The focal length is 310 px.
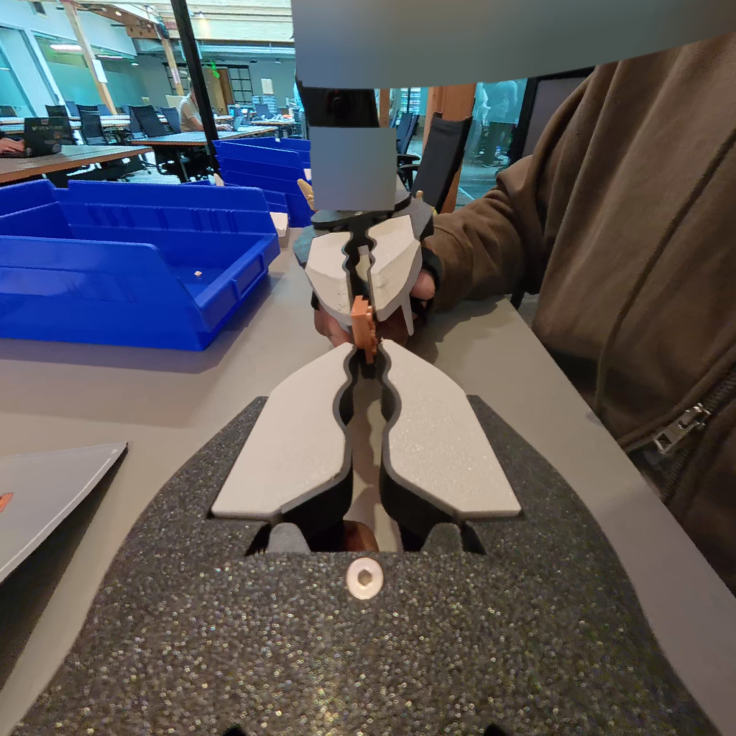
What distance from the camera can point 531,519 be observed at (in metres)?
0.06

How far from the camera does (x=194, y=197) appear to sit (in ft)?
1.26

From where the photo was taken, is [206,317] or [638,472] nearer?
[638,472]

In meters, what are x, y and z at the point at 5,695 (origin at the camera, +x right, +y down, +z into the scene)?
(-0.141, 0.128, 0.120)

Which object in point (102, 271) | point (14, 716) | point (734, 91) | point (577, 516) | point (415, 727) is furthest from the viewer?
point (102, 271)

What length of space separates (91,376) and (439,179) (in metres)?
0.98

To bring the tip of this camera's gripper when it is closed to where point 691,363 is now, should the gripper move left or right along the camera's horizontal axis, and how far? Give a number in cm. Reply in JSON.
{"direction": "right", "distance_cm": 17.7}

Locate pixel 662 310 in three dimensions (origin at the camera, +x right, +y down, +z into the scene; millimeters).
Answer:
(178, -35, 187)

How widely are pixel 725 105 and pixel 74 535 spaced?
1.371ft

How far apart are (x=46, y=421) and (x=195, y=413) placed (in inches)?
4.11

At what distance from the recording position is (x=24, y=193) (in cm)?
36.9

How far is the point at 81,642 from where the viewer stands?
4.8 centimetres

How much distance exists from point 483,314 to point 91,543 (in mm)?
371

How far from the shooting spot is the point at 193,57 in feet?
3.55

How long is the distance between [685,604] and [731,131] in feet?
0.78

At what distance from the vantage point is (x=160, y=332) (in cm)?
27.7

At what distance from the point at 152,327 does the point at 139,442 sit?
11.1cm

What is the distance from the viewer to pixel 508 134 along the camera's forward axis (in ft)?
13.47

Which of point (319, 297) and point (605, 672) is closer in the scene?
point (605, 672)

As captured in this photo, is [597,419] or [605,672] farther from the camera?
[597,419]

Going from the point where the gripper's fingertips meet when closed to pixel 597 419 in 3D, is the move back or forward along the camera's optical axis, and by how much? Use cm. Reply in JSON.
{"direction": "forward", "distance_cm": 9.1}

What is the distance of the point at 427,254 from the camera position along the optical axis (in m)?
0.19

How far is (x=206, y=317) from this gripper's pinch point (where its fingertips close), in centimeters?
18.4

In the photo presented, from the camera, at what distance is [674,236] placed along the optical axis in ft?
0.60

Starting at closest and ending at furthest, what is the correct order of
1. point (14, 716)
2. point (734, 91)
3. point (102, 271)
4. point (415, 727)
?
point (415, 727), point (14, 716), point (734, 91), point (102, 271)

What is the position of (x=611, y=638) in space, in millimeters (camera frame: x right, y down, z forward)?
(37, 41, 47)

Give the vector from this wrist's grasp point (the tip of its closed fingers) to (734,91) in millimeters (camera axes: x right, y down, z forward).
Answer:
(194, -136, 19)
